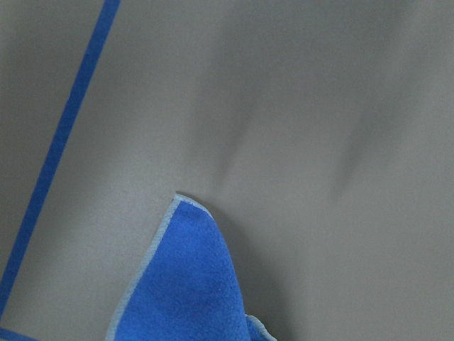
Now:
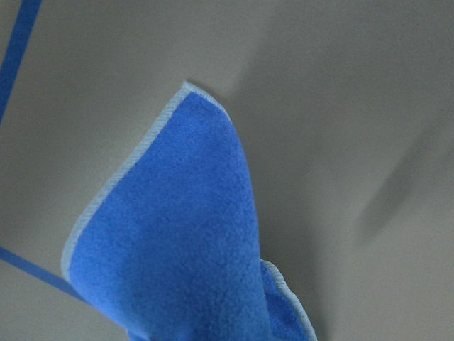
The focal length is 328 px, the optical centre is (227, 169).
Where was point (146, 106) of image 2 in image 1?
[148, 214]
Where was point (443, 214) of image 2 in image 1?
[370, 261]
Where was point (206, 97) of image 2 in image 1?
[192, 203]
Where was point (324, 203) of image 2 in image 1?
[287, 265]
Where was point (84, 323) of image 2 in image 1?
out of view
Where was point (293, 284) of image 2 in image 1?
[273, 331]
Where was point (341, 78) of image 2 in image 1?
[284, 179]
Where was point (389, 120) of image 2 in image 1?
[321, 202]
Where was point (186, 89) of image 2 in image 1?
[177, 199]
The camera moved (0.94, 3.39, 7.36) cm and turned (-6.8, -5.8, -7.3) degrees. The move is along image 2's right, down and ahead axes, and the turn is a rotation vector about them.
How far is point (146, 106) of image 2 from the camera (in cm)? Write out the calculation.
In image 1: (148, 214)
Lens distortion: small
Corrected for the turn = (148, 214) rotated by (6.8, 5.8, 7.3) degrees = (180, 166)
Shift in y = 166 - 106 = 60 px
Pixels from centre = 166 - 169 = -3 px
Depth = (focal length * move down - pixels from centre * move ahead) / shift = (328 * 3.39 - (-3) * 7.36) / 60 = (1111.92 - (-22.08)) / 60 = 1134 / 60 = 18.9 cm
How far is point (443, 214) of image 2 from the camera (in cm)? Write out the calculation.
In image 1: (370, 261)
Lens distortion: small
Corrected for the turn = (370, 261) rotated by (6.8, 5.8, 7.3) degrees = (395, 243)
Shift in x = 395 - 443 = -48 px
Pixels from centre = 395 - 227 = 168 px
Depth = (focal length * move right - pixels from centre * move ahead) / shift = (328 * 0.94 - 168 * 7.36) / (-48) = (308.32 - 1236.48) / (-48) = -928.16 / (-48) = 19.3 cm
